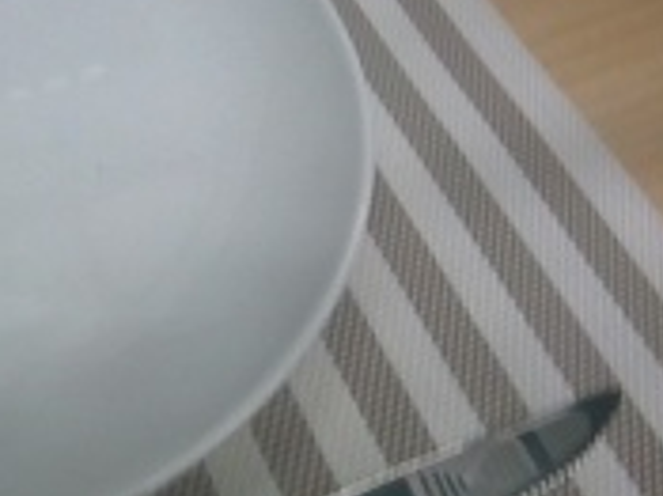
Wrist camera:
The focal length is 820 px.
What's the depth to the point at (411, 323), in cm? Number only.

18.3

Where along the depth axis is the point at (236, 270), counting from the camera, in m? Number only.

0.174

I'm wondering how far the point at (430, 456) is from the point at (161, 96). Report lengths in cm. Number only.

10.4

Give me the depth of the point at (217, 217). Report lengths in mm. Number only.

183

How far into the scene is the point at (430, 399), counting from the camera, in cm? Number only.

17.4

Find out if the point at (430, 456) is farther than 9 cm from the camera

Yes

